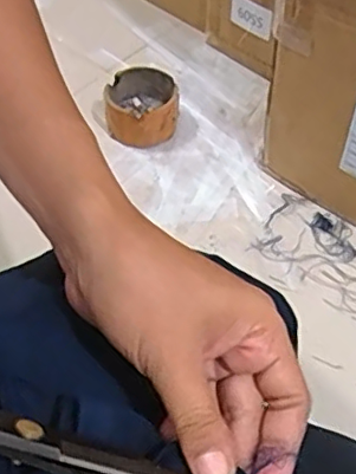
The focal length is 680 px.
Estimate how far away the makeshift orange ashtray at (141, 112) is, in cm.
80.4
